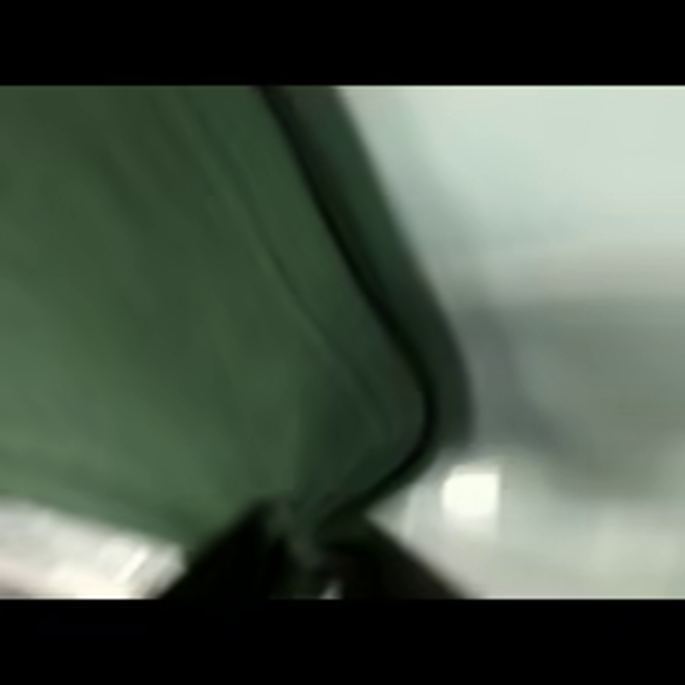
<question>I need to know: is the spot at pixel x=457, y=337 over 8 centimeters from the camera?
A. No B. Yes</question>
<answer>B</answer>
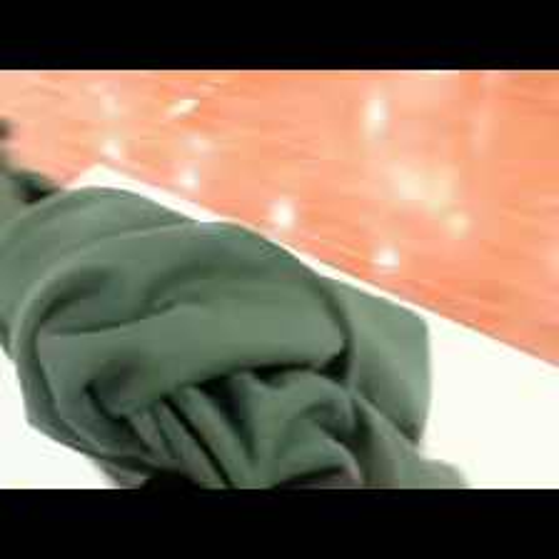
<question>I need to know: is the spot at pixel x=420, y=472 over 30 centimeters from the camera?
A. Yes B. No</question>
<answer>B</answer>
